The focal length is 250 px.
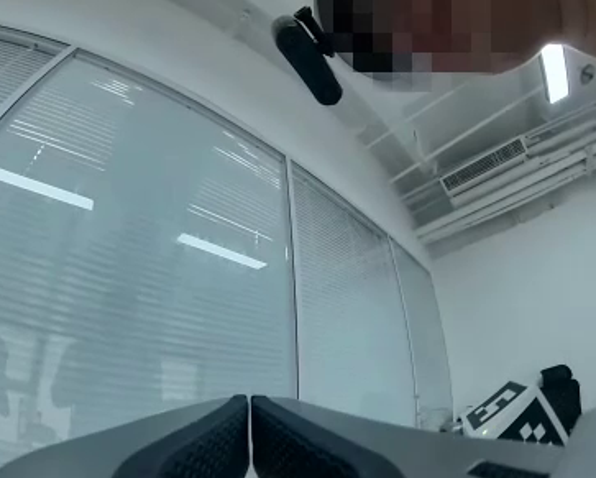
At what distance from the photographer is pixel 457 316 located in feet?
7.502

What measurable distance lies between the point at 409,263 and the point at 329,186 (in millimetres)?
1107

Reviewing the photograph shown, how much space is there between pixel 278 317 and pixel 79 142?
2.630 ft

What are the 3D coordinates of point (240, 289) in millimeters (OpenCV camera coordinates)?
(-169, 151, 713)

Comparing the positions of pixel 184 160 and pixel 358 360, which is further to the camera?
pixel 358 360

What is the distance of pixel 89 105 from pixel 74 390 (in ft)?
2.638

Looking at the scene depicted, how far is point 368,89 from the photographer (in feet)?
6.402

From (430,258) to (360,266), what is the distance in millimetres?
1802

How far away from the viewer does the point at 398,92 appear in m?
1.992

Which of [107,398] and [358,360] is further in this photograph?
[358,360]

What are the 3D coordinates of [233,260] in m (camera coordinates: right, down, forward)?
(-0.196, 0.064, 0.743)

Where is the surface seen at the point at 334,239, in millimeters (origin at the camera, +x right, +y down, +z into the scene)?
(179, -1, 1246)

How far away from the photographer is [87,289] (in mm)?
403

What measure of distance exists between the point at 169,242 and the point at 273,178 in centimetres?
59.9

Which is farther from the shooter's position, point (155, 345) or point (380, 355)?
point (380, 355)

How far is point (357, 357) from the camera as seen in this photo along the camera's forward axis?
1.006 meters

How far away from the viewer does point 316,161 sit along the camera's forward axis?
146.9 centimetres

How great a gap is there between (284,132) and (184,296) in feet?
3.585

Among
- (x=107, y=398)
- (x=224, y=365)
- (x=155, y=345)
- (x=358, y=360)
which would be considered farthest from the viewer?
(x=358, y=360)

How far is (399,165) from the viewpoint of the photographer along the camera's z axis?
2.716m

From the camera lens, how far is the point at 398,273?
1.757 metres

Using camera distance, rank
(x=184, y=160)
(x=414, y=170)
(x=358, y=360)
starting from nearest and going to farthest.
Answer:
(x=184, y=160)
(x=358, y=360)
(x=414, y=170)

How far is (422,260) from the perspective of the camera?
244.0 centimetres
